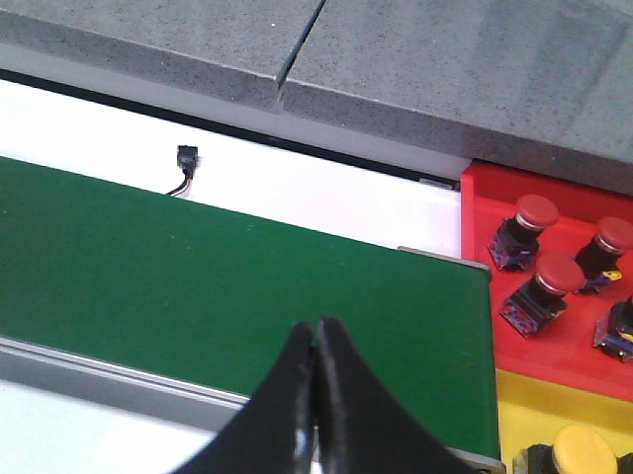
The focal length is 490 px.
Please tell me the depth of the point at (101, 77) as seen from the camera.
Answer: Roughly 56.1cm from the viewpoint.
Please tell me the depth of the point at (619, 77) as seen from the camera.
Answer: Roughly 59.7cm from the viewpoint.
Please tell me the depth of the point at (516, 324) as seen from the camera.
Answer: Roughly 43.5cm from the viewpoint.
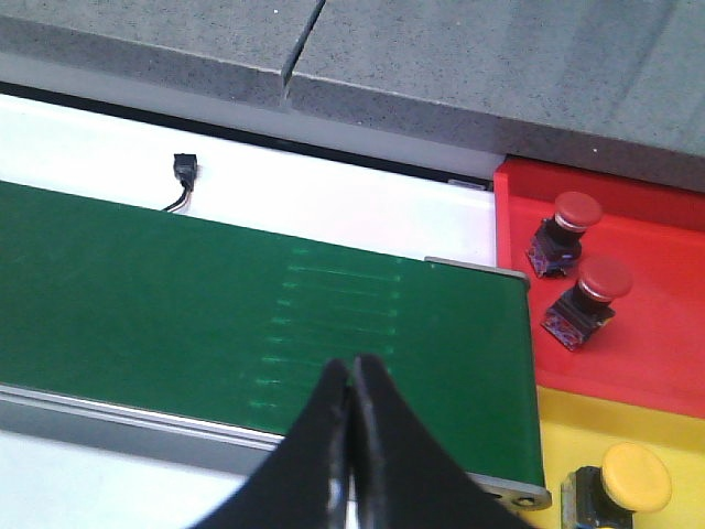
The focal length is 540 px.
Please tell me the depth of the point at (267, 155) as seen from the camera.
Answer: Roughly 55.6cm from the viewpoint.
Please tell me the depth of the point at (94, 287) as seen from the camera.
Answer: Roughly 35.0cm from the viewpoint.
Please tell me the depth of the point at (582, 190) as seen from the camera.
Answer: Roughly 53.3cm from the viewpoint.
